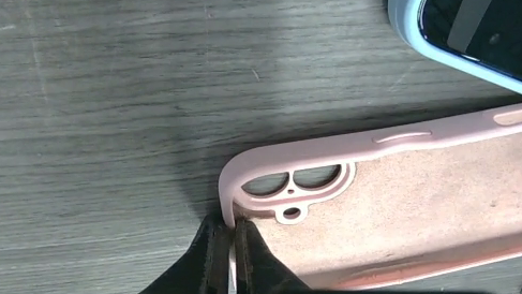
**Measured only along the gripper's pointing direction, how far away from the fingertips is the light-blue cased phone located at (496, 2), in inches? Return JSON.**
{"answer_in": 0.6}

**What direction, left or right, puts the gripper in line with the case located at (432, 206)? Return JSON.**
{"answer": "right"}

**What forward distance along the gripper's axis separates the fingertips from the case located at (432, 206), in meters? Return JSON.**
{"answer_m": 0.011}

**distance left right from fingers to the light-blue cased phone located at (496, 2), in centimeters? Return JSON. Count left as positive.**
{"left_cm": -6.6}

